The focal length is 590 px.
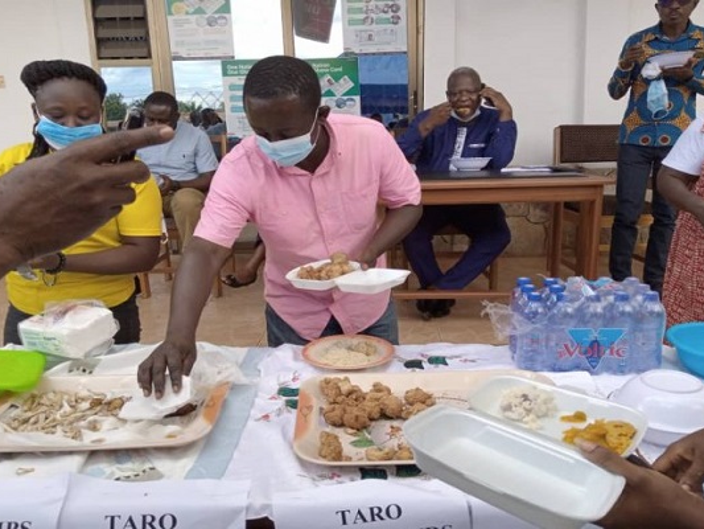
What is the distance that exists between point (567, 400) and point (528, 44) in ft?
14.7

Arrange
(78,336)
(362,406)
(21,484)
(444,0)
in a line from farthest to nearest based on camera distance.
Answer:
(444,0), (78,336), (362,406), (21,484)

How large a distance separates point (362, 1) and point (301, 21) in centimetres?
54

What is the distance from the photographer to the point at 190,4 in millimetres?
5026

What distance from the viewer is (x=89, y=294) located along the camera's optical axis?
1.89m

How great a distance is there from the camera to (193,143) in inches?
179

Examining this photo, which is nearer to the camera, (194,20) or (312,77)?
(312,77)

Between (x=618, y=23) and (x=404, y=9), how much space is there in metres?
1.75

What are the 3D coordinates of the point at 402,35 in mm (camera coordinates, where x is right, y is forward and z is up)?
(429, 5043, 1958)

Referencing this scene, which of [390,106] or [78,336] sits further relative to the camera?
[390,106]

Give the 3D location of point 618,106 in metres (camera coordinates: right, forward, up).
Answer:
(2.27, 5.00, 1.34)

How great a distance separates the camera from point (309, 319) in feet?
6.13

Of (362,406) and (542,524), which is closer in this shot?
(542,524)

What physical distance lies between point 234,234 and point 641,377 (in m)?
1.06

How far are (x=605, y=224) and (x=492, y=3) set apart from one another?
2109mm

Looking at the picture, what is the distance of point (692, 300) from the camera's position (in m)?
2.17

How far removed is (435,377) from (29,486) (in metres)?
0.85

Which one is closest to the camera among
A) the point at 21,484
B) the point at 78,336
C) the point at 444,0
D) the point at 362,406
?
the point at 21,484

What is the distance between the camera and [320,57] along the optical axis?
509cm

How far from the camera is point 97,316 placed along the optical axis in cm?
158

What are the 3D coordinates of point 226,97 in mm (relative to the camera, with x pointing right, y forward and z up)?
(-1104, 5211, 1470)

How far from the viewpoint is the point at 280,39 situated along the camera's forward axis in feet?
16.7

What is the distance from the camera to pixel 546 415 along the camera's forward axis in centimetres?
116
